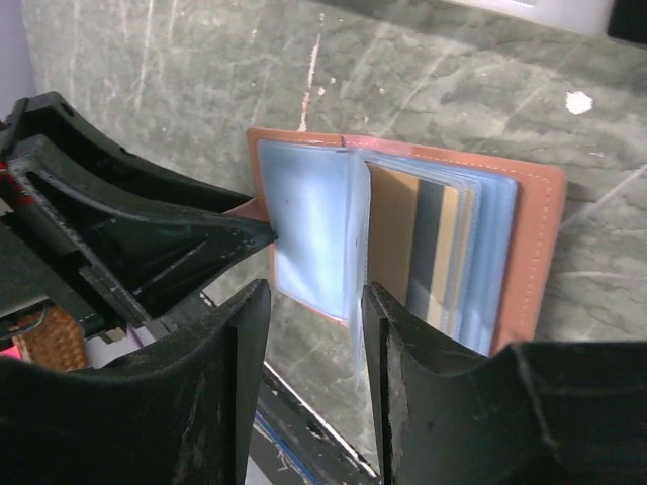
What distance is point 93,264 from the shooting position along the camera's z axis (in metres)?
0.17

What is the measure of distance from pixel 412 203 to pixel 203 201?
125mm

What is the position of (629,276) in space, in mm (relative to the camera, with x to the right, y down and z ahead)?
(96, 12, 126)

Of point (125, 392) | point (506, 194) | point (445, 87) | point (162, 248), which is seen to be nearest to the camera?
point (125, 392)

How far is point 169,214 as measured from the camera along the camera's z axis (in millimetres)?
181

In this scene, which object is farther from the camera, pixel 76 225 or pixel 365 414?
pixel 365 414

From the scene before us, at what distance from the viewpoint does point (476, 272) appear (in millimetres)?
143

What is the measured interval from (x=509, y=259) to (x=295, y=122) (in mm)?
130

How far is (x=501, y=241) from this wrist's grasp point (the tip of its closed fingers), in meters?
0.07

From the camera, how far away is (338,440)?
25.8 centimetres

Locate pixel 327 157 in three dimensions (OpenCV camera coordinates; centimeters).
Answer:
(-0.2, -3.9, 18.8)

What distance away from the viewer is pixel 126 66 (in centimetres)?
32.9

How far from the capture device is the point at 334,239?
20.3cm

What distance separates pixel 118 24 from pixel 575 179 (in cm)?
35.3

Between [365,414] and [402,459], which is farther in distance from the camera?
[365,414]

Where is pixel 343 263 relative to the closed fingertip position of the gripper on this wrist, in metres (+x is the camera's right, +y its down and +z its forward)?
(0.009, -0.005, 0.055)

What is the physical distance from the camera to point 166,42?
27.9 centimetres

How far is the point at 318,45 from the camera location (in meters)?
0.19

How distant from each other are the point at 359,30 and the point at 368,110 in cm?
3.4

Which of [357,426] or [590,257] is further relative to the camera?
[357,426]

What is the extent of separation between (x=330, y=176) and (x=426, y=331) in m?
0.11

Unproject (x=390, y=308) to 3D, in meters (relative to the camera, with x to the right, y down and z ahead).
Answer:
(0.017, 0.019, 0.111)

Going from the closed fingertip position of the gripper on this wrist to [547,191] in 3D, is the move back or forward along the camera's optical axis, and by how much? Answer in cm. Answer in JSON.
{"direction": "back", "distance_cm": 2.5}

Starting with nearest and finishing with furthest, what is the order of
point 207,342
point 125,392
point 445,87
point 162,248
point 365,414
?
point 125,392 → point 207,342 → point 445,87 → point 162,248 → point 365,414

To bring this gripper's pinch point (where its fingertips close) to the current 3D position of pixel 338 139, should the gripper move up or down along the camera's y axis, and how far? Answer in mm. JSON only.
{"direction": "up", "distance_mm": 64}

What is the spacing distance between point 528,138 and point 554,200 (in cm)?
2.5

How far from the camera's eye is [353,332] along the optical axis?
0.723ft
